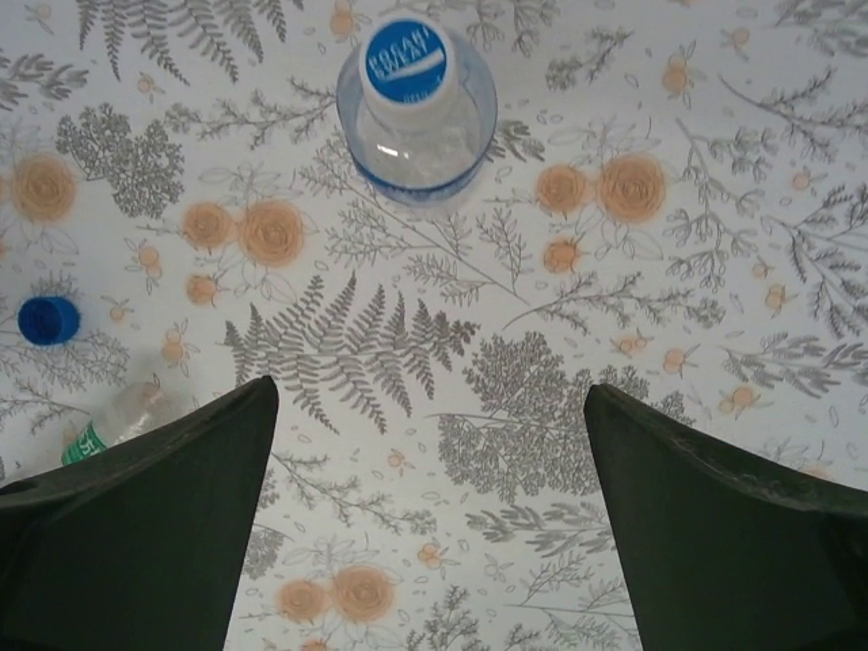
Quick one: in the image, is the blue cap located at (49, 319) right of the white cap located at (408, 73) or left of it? left
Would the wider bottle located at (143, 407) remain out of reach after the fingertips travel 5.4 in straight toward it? yes
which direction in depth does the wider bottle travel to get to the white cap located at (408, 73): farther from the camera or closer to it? closer
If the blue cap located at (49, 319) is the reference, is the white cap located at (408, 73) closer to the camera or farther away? closer
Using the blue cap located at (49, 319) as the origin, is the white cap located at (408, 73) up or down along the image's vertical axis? up
